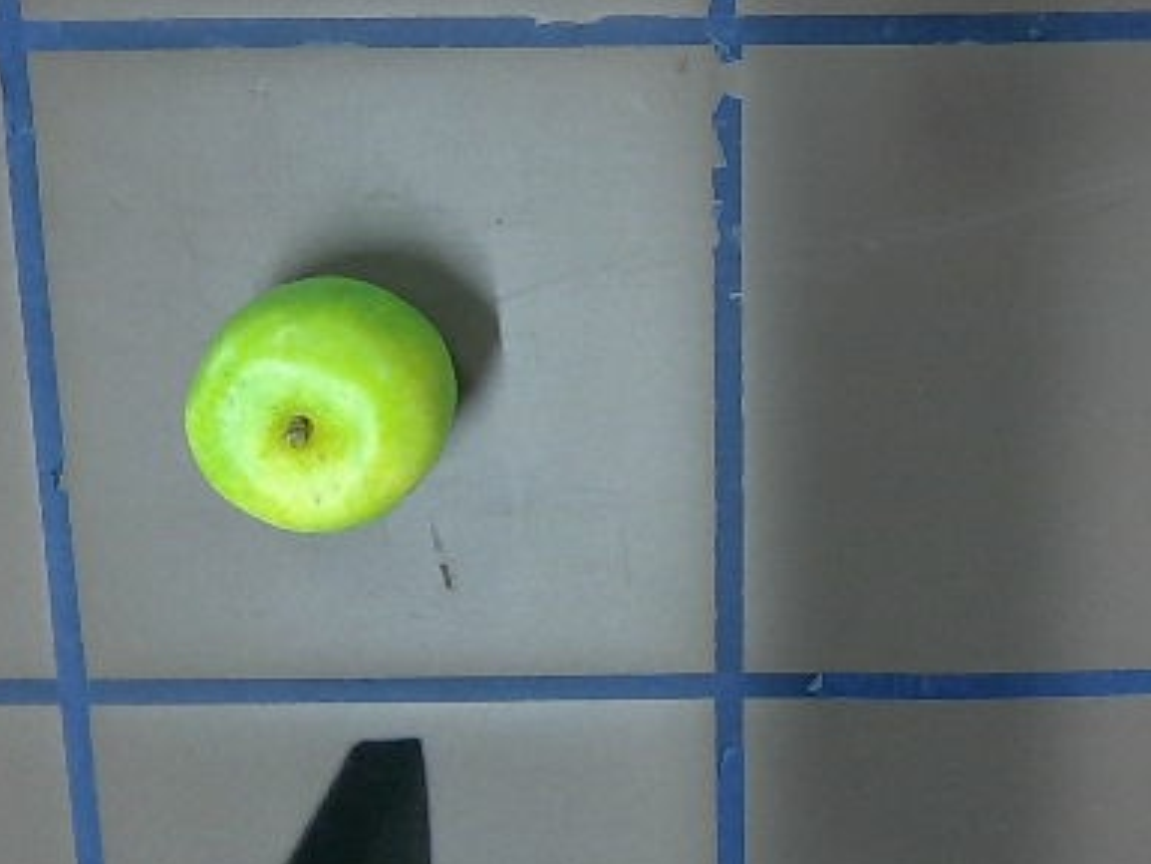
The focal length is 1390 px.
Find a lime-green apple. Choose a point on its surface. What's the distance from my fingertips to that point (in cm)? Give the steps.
Where the fingertips would meet: pixel (841, 762), depth ≈ 16.0 cm
Lime-green apple: pixel (318, 417), depth ≈ 42.4 cm
Forward = object depth - fingertip depth = 42.4 - 16.0 = 26.4 cm
Right of the fingertips ≈ -13.9 cm
Down from the fingertips ≈ -1.1 cm
Straight-line distance = √(forward² + right² + down²) = √(26.4² + (-13.9)² + (-1.1)²) = 29.9 cm
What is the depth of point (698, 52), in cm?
46.3
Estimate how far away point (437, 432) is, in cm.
44.3
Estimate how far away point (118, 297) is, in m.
0.478
